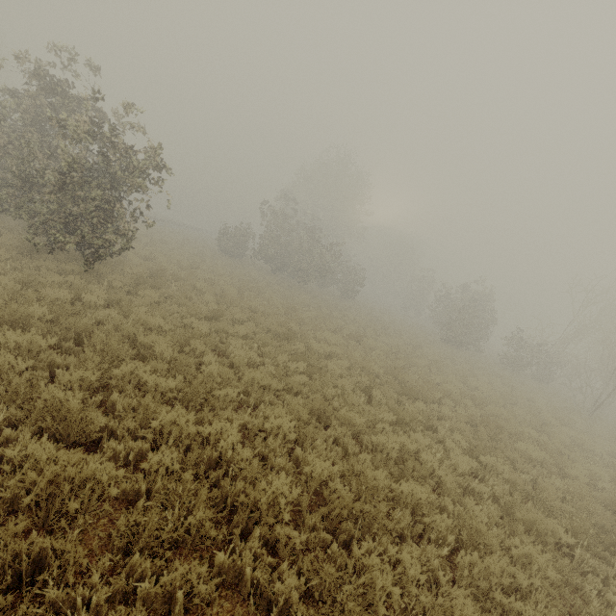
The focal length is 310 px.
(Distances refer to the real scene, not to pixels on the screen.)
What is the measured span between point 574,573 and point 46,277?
45.3ft

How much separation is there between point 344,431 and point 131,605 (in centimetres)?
454

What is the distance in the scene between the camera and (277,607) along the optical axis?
10.3ft

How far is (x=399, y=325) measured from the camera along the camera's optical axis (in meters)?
28.0

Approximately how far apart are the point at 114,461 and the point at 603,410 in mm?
31641

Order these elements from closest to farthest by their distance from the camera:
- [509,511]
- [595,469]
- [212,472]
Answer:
1. [212,472]
2. [509,511]
3. [595,469]

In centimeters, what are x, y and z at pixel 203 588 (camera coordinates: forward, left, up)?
(297, 101, -270)

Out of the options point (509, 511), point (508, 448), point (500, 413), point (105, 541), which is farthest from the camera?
point (500, 413)

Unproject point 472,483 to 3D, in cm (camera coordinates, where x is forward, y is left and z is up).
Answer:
(675, -359, -385)

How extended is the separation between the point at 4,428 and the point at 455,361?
2184 cm

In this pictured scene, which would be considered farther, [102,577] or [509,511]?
[509,511]

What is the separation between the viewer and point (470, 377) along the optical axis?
17031mm

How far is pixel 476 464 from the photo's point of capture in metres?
7.04

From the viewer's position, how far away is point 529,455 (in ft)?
29.8

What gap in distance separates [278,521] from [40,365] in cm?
470

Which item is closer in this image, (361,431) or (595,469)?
(361,431)

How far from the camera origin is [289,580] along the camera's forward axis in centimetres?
327

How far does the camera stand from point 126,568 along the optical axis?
3.02m

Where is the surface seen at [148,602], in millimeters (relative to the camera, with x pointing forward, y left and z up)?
(2920, 1510, -2788)

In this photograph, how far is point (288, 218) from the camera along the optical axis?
29312 mm
